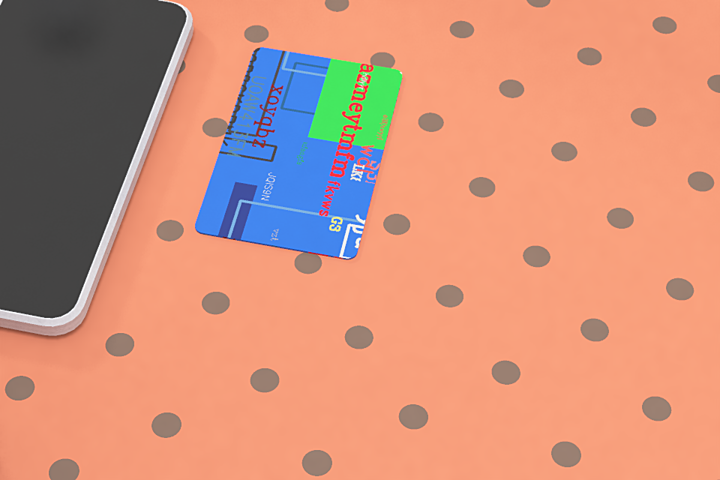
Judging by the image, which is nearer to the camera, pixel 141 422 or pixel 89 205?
pixel 141 422

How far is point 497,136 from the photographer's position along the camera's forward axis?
580 millimetres

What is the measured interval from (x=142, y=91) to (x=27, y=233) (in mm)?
70

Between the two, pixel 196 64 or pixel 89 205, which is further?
pixel 196 64

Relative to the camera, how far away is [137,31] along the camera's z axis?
1.953 ft

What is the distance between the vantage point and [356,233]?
551 mm

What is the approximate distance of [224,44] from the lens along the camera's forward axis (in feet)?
1.981

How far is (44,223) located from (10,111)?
51 millimetres

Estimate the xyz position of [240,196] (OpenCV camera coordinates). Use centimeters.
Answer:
(-4.0, -1.5, 56.0)

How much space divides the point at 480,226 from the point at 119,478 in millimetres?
146

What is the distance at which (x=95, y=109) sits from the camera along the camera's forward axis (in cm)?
57.2

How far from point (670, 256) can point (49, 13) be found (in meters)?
0.233

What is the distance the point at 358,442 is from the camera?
0.504 m

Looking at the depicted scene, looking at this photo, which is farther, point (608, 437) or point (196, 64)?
point (196, 64)

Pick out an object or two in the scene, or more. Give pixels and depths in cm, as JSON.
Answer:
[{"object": "card", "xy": [301, 154], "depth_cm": 57.2}]

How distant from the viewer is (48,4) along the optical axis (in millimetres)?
602

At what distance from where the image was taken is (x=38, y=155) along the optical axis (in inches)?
22.00

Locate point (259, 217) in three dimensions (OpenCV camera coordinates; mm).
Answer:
(-33, -7, 555)
